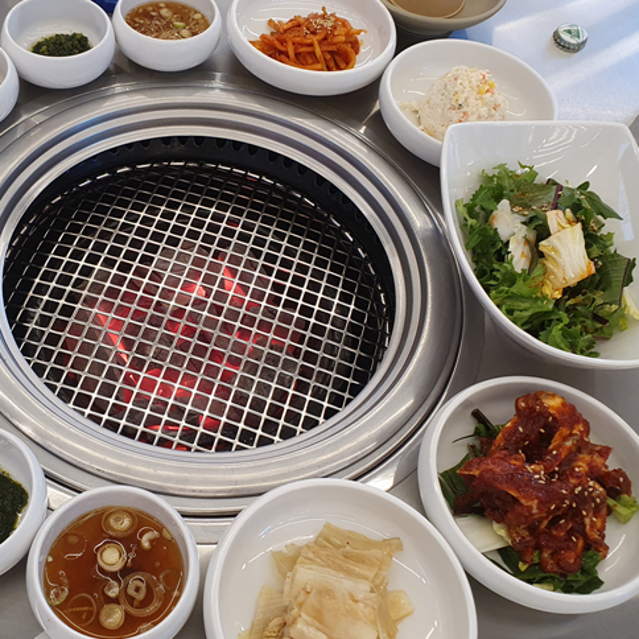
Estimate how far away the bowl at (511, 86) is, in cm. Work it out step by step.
Edge pixels: (388, 128), (535, 70)
Physical size ~ 12.6 cm
Size in pixels = sqrt((535 - 388)**2 + (128 - 70)**2) = 158 px
Focal length ~ 790 px
Distance = focal length * physical size / size in pixels = 790 * 12.6 / 158 = 63.0 cm
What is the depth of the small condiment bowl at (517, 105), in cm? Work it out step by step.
Edge pixels: (387, 128), (534, 69)
Physical size ~ 12.6 cm
Size in pixels = sqrt((534 - 387)**2 + (128 - 69)**2) = 158 px
Distance = focal length * physical size / size in pixels = 790 * 12.6 / 158 = 63.0 cm
